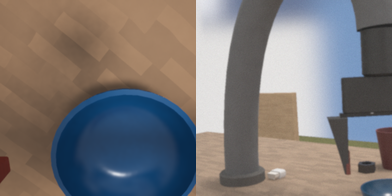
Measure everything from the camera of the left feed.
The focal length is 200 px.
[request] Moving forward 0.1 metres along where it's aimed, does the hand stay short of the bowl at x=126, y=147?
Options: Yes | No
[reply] No
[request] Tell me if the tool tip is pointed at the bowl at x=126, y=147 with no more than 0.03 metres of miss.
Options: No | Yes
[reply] Yes
